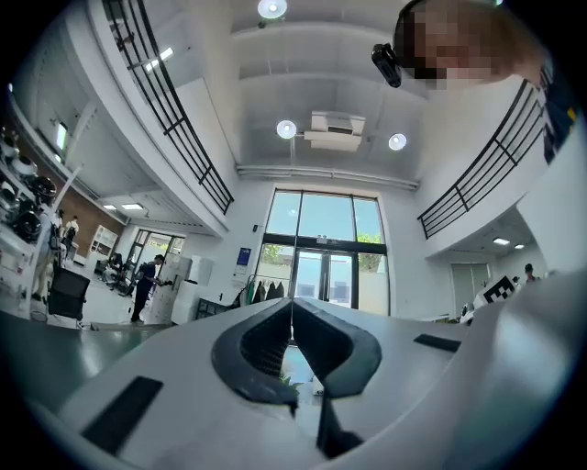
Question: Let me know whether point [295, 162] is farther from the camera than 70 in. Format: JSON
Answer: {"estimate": true}

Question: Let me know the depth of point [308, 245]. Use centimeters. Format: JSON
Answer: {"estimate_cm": 383.3}

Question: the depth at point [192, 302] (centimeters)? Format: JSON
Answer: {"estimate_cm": 251.1}

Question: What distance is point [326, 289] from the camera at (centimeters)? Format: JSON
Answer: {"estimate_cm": 333.7}

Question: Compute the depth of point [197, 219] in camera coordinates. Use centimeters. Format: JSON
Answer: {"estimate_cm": 283.5}

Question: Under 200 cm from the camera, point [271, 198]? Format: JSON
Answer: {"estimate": false}

